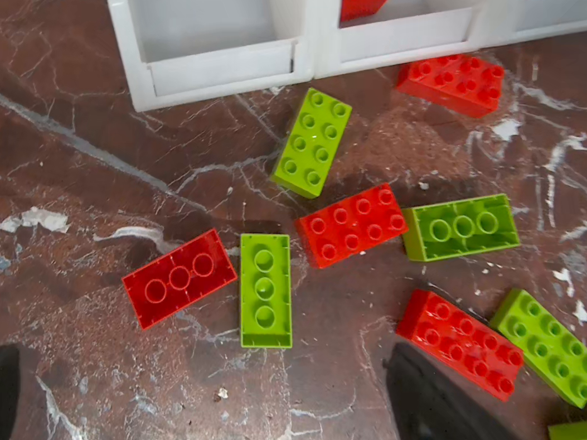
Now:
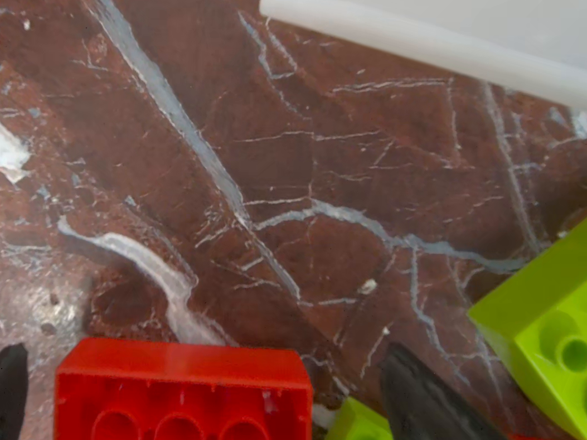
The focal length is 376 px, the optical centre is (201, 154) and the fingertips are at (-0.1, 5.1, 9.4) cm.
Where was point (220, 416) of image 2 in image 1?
[190, 259]
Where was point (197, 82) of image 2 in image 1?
[126, 149]
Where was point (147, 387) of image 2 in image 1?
[159, 264]
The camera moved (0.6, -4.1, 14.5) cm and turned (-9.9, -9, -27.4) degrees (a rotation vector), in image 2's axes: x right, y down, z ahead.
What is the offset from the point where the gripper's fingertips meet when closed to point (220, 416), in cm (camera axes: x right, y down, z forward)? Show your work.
Match in image 1: (190, 259)
Lens distortion: small
Corrected for the turn = (190, 259) rotated by (9.9, 9, 27.4) degrees = (216, 191)
Disparity in y = 191 - 416 = -225 px
Pixels from centre = 191 - 154 = 37 px
Depth = (focal length × move down - pixels from centre × move ahead) / disparity = (376 × (-4.1) - 37 × 14.5) / (-225) = (-1541.6 - 536.5) / (-225) = -2078.1 / (-225) = 9.2 cm
Right of the camera ≈ 0.5 cm
Down from the camera ≈ 6.0 cm
From the fingertips = (right, down, depth) - fingertips = (0.5, 6.0, 9.2) - (-0.1, 5.1, 9.4) = (0.6, 0.9, -0.2) cm
Would closing now pinch that exact spot? yes
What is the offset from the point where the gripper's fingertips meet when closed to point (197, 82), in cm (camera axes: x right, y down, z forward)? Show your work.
Match in image 1: (126, 149)
Lens distortion: small, but non-square pixels can throw off triangulation
Depth by eye ≈ 11.9 cm
Right of the camera ≈ -0.1 cm
Down from the camera ≈ -2.1 cm
From the fingertips = (right, down, depth) - fingertips = (-0.1, -2.1, 11.9) - (-0.1, 5.1, 9.4) = (0.0, -7.2, 2.5) cm
Would closing now pinch that exact spot? no
